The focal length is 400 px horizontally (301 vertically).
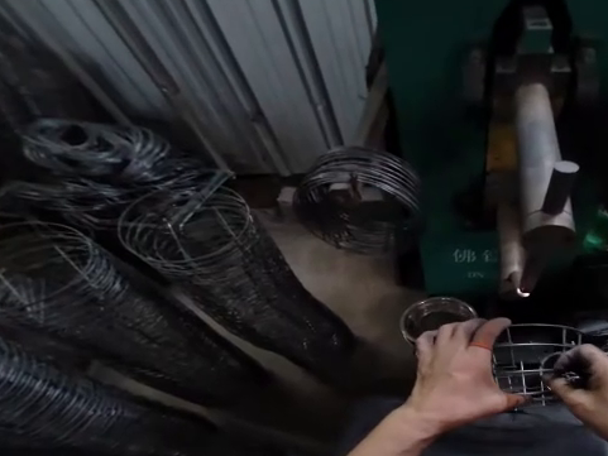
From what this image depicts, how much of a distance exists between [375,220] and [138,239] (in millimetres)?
378

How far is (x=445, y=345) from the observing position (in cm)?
31.8

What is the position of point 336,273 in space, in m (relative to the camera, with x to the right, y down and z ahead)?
(0.097, 0.191, 1.370)

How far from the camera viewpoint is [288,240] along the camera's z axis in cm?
158.4

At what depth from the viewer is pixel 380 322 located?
43.67 inches

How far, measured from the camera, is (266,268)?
0.771 metres

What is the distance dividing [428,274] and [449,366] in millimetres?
655

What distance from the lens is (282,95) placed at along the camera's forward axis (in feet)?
4.371

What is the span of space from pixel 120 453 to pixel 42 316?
14.24 inches

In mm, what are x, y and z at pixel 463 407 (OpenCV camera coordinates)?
(116, 185, 270)

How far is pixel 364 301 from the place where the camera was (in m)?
1.216

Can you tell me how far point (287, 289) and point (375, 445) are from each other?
0.556 m

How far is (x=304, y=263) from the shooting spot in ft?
4.786

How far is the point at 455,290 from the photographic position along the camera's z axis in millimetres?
938

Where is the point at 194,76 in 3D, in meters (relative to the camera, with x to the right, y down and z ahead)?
(-0.242, -0.491, 1.368)

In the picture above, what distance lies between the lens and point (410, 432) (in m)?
0.271
